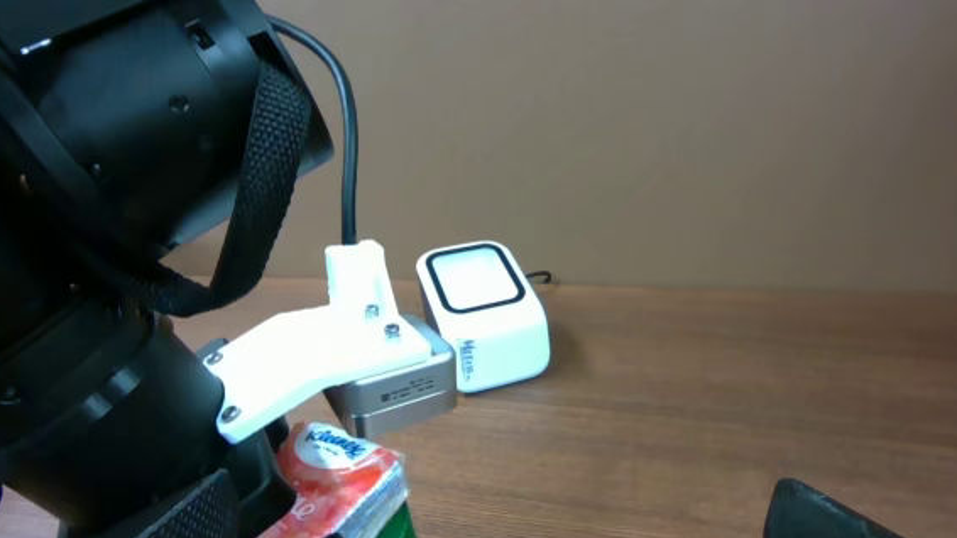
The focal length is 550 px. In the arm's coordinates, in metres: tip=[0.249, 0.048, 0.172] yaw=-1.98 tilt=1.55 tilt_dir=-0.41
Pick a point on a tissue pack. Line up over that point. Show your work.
Tissue pack: at (342, 496)
Spot straight below the gripper: below the picture
Error right in the picture ≈ -0.066 m
Error up in the picture ≈ 0.086 m
Picture right, in the arm's axes = (cos(yaw), sin(yaw)) = (cos(-1.98), sin(-1.98)) = (-0.398, -0.917)
Picture up, in the arm's axes = (-sin(yaw), cos(yaw)) = (0.917, -0.398)
Move = error right · picture right + error up · picture up = -0.066 · (-0.398, -0.917) + 0.086 · (0.917, -0.398) = (0.105, 0.026) m
New position = tip + move = (0.249, 0.048) + (0.105, 0.026) = (0.354, 0.074) m
Distance to move = √(0.105² + 0.026²) = 0.108 m
Lined up already (within 0.02 m)? 0.108 ≥ 0.02, so no
